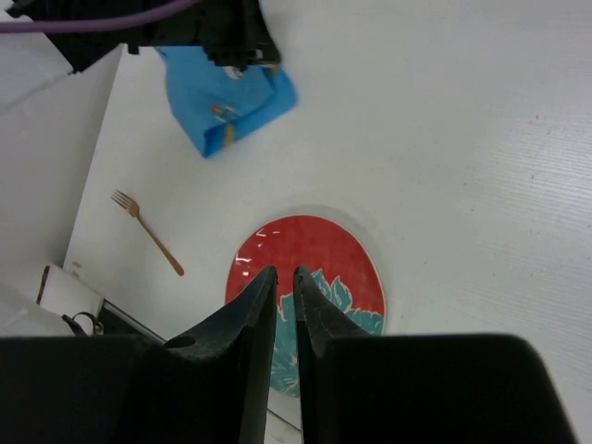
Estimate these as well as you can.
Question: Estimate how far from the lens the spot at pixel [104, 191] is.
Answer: 67.6 centimeters

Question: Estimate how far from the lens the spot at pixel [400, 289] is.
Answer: 39.4 centimeters

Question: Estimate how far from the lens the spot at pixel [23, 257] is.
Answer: 69.0 centimeters

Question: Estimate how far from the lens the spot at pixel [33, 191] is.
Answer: 66.9 centimeters

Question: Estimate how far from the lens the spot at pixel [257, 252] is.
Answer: 47.0 centimeters

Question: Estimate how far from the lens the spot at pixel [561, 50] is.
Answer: 34.1 centimeters

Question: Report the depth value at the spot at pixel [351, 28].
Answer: 45.6 centimeters

